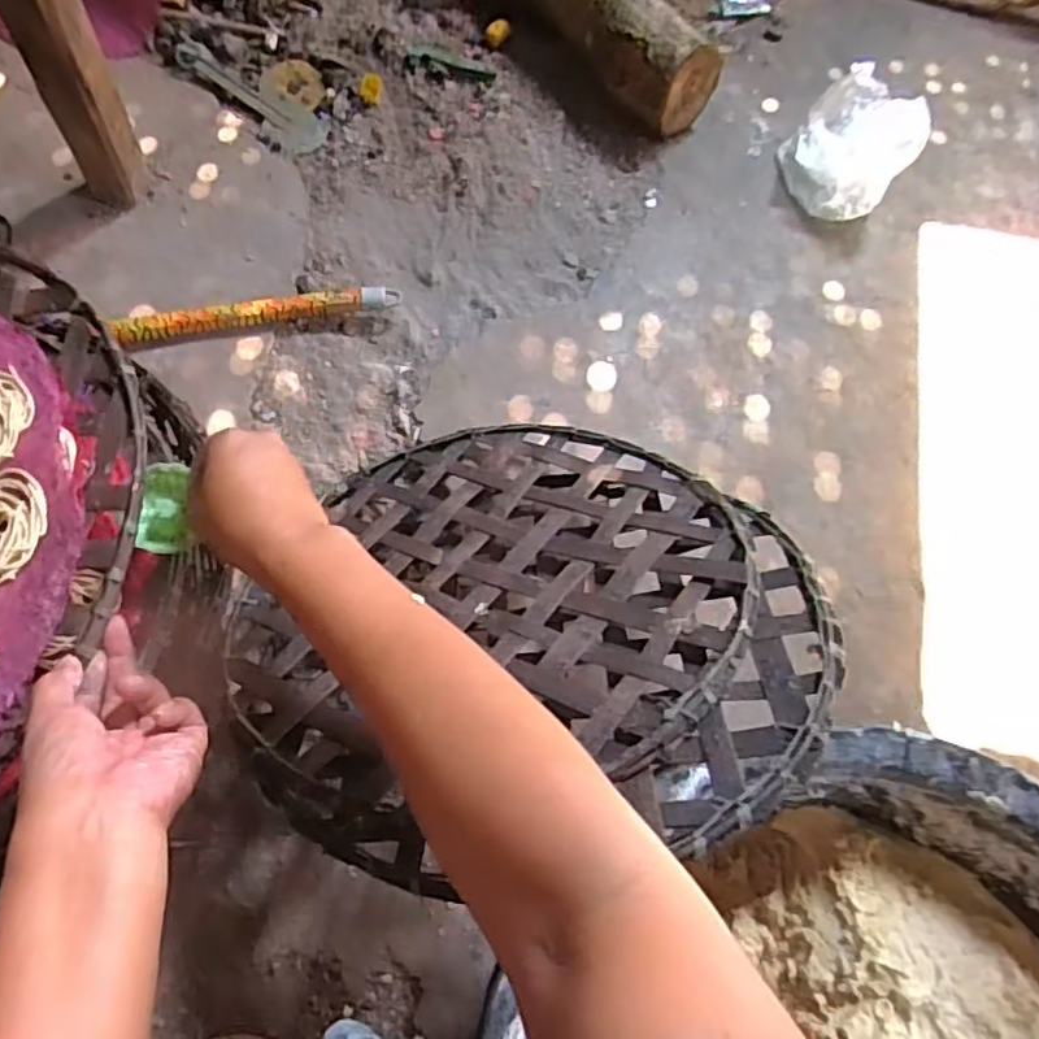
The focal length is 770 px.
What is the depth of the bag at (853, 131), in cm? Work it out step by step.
Opposite edges: (919, 96), (816, 219)
Real size ≈ 15.6 cm
Size in pixels = √((919 - 816)² + (219 - 96)²) = 160 px
Distance = focal length · real size / size in pixels = 770 · 15.6 / 160 = 75.1 cm
